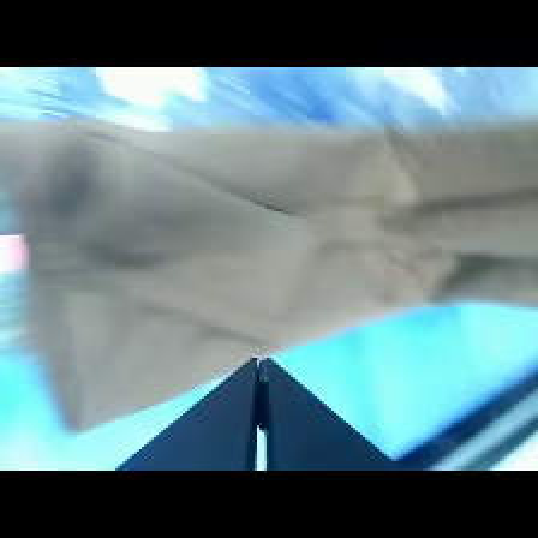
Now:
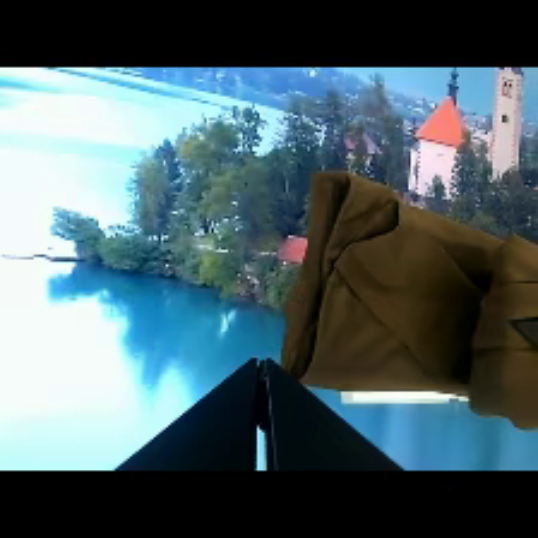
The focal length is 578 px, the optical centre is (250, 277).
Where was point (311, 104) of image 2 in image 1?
out of view
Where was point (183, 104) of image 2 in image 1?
out of view
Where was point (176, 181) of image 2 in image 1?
out of view
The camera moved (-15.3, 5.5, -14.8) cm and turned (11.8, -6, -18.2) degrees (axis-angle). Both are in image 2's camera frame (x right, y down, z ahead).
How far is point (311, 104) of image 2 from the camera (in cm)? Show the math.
Match in image 1: out of view, so can't triangulate
Estimated depth ≈ 49.0 cm
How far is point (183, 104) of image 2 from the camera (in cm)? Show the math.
Match in image 1: out of view, so can't triangulate
Estimated depth ≈ 44.6 cm
